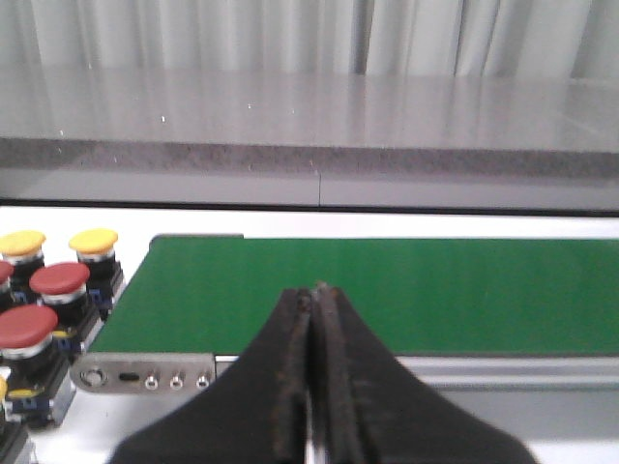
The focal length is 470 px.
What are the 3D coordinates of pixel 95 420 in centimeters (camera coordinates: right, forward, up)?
(-14.3, 31.7, -14.0)

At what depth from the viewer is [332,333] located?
0.093m

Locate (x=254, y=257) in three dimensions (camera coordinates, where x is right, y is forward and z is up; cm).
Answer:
(-4.5, 38.7, -3.8)

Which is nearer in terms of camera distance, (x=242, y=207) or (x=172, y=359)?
(x=172, y=359)

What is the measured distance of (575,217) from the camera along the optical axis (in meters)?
0.634

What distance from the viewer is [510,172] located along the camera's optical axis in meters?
0.606

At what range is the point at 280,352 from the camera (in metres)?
0.088

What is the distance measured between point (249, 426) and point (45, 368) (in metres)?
0.299

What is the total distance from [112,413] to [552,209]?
573 millimetres

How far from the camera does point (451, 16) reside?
38.45 inches

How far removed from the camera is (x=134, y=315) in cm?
31.2

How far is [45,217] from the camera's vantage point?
0.600 meters

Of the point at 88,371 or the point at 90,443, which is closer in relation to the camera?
the point at 88,371

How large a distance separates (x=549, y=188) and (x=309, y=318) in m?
0.603

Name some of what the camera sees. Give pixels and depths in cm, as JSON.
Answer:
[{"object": "green belt", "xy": [386, 291], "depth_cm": 34.4}]

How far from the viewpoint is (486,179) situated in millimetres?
619

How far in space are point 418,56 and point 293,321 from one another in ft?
3.332

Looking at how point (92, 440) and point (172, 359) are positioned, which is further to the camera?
point (92, 440)
